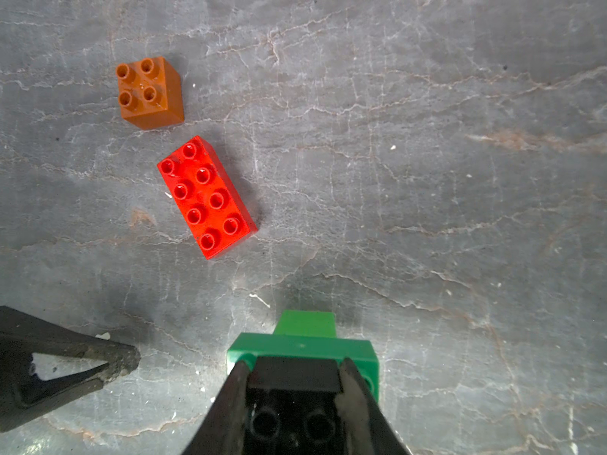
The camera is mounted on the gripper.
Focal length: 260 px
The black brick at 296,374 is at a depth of 8.8 cm.
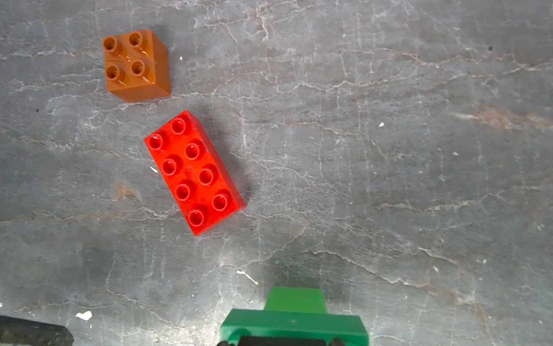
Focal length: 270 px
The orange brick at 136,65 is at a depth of 17.1 cm.
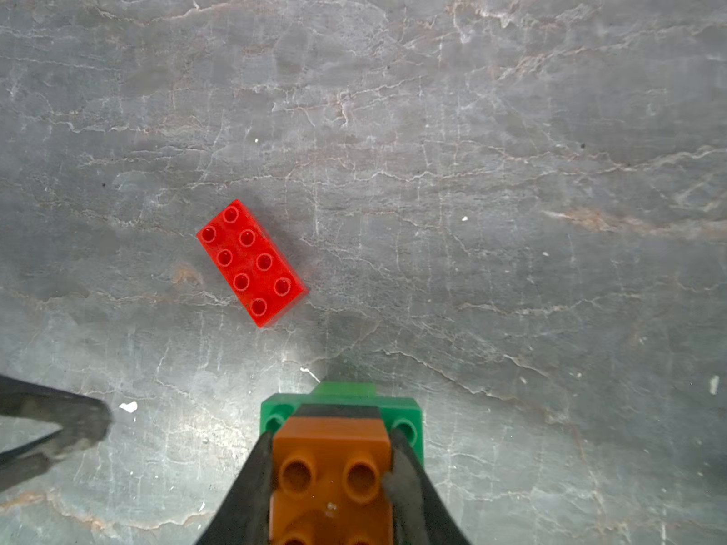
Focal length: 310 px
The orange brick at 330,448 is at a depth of 8.1 cm.
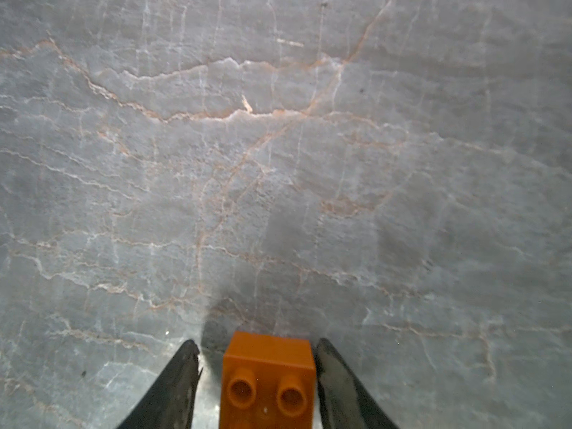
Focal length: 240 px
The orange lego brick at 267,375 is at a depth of 8.0 cm.
